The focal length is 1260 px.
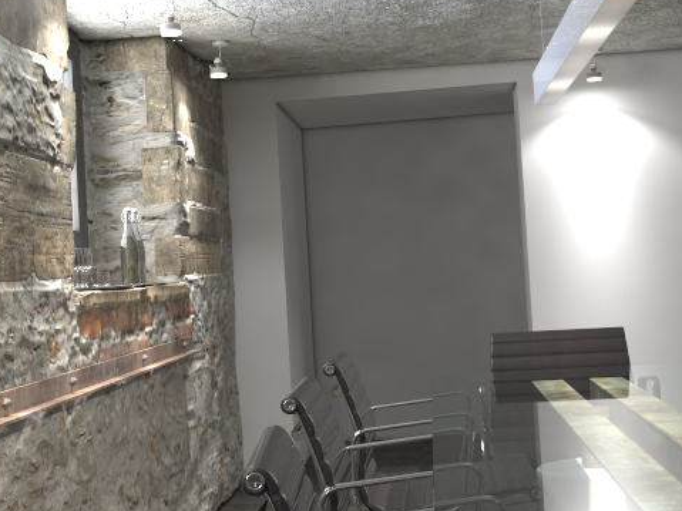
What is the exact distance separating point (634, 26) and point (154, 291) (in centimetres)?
266

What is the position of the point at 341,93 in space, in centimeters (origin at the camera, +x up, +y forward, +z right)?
(87, 674, 0)

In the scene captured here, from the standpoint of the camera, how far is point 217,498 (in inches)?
230

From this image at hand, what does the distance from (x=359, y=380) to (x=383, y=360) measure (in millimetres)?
4162

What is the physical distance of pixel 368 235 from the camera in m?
8.09

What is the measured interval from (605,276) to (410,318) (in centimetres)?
174

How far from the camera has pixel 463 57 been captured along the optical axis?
6.49m

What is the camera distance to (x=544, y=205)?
6.66 m

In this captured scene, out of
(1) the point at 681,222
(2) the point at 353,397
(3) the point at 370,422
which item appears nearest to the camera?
(2) the point at 353,397

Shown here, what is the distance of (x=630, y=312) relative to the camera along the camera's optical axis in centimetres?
663

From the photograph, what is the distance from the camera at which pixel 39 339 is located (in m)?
3.34

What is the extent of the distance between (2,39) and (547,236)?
3.98 meters

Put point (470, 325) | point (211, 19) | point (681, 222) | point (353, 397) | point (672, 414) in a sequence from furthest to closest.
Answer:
point (470, 325) → point (681, 222) → point (211, 19) → point (353, 397) → point (672, 414)

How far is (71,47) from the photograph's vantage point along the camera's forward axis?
204 inches

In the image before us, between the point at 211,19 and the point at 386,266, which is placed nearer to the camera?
the point at 211,19

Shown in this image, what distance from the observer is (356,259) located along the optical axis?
8.09m

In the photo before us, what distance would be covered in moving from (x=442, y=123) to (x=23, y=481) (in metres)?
5.25

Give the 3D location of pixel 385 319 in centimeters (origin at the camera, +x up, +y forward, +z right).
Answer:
(-41, 808, 28)

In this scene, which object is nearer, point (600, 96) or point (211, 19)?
point (211, 19)

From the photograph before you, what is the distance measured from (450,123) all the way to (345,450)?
5.21 meters

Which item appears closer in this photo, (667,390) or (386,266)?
(667,390)

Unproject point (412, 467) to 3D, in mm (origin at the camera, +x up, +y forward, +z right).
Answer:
(-1148, 6899, 385)

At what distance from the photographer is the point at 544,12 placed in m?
5.41
